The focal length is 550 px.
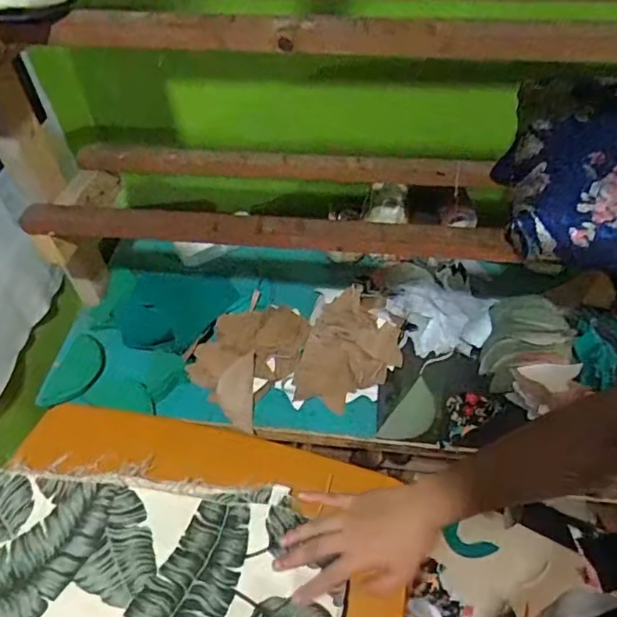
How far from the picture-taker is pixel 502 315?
0.808 meters

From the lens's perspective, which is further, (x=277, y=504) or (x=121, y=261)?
(x=121, y=261)

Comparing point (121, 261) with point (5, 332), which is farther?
point (121, 261)

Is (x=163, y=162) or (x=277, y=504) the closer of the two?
(x=277, y=504)

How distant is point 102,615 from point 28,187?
53.4 cm

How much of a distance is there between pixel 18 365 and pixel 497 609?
1030 millimetres

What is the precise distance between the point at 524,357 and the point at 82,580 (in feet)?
1.996

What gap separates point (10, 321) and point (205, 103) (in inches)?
19.85

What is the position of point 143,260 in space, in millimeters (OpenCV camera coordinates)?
(-303, -88, 1004)

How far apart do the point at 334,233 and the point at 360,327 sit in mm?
204

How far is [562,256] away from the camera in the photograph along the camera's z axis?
58.3 cm

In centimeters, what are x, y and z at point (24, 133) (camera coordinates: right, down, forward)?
(-36.1, -22.2, 69.7)

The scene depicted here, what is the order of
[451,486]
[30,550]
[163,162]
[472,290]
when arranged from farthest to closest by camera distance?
[472,290] > [163,162] > [30,550] > [451,486]

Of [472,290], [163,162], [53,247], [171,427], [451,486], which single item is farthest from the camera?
[472,290]

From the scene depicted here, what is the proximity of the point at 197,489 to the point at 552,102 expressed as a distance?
585mm

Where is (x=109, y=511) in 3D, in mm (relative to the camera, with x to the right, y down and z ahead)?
(-213, 217, 588)

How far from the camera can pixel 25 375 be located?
35.32 inches

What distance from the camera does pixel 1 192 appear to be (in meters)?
0.754

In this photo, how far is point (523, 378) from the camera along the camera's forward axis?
75.8cm

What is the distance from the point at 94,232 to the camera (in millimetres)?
710

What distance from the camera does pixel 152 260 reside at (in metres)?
1.005

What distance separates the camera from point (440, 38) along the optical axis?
0.472 metres

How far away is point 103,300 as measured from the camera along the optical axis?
0.910m
